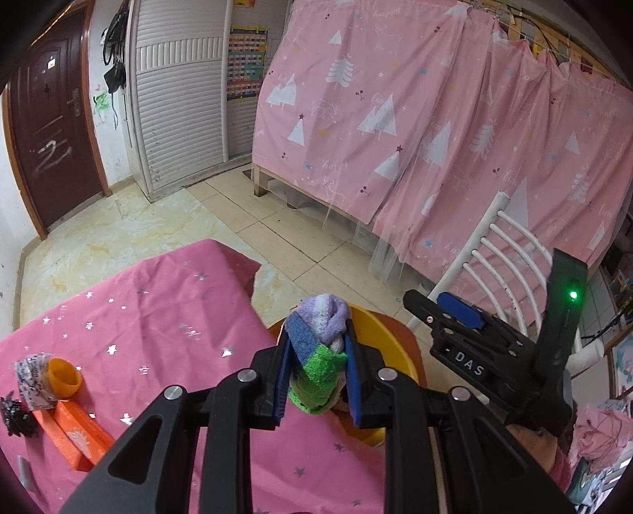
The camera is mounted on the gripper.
The rolled sock seen at column 321, row 350 and point column 163, row 245: distance? Roughly is fine. approximately 151 cm
Distance, point column 112, row 314 to point column 327, row 142? Roughly is fine. approximately 121 cm
i need the depth for the rolled sock seen at column 321, row 350
Roughly is fine. approximately 9 cm
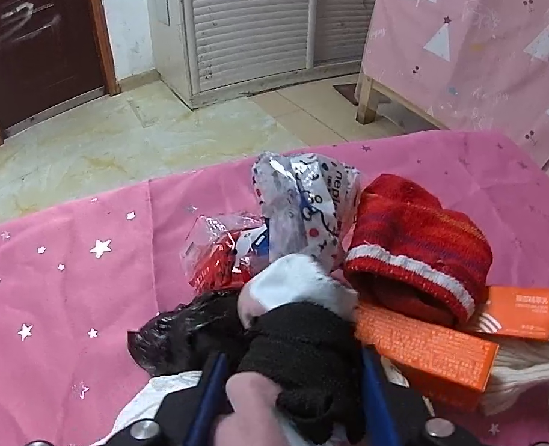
The pink star-print tablecloth seen at column 18, row 339 and the red striped knit sock seen at column 415, row 255: distance? Roughly is fine. approximately 22 cm
Distance, point column 385, row 68 to point column 225, row 365? Roughly is fine. approximately 165 cm
i need the depth for the red striped knit sock seen at column 415, row 255
Roughly is fine. approximately 14 cm
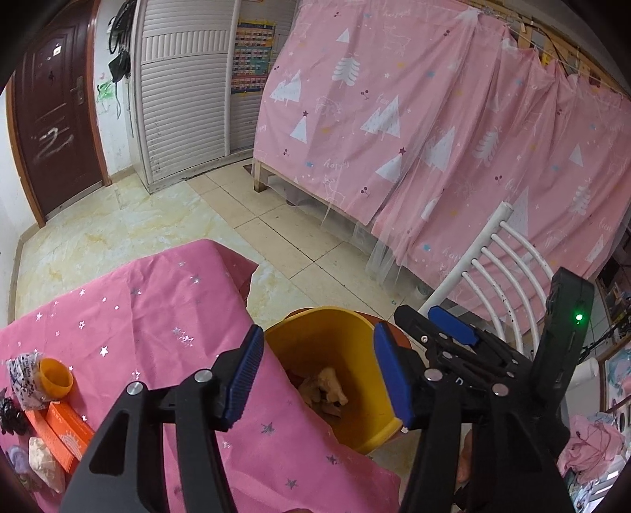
The pink table seen at column 138, row 316 and point column 368, row 197: distance? Roughly is fine. approximately 109 cm
Distance, point column 372, row 358 to point column 392, row 170? Roughly is fine. approximately 89 cm
i need the depth for point column 372, row 358
Roughly is fine. approximately 38 cm
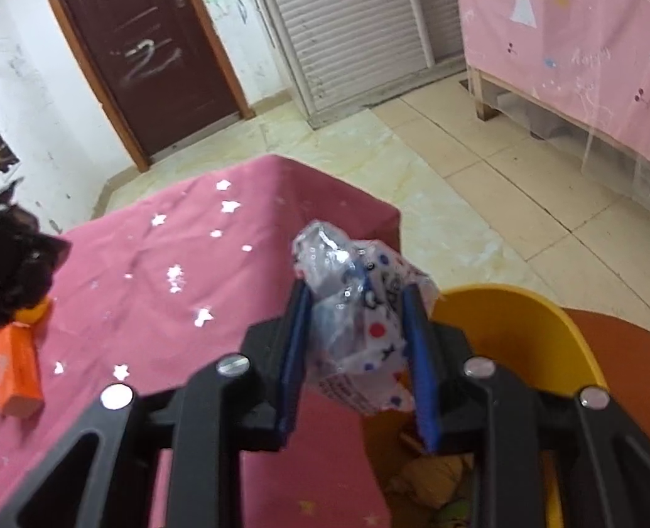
The yellow bin seen at column 524, row 323 and the wrapper seen at column 358, row 311: distance? Roughly is fine. approximately 24 cm
Distance, point column 54, row 307 to the orange chair seat seen at column 644, row 373? Roughly is fine. approximately 62 cm
i need the depth for the wrapper seen at column 358, row 311
Roughly is fine. approximately 10 cm
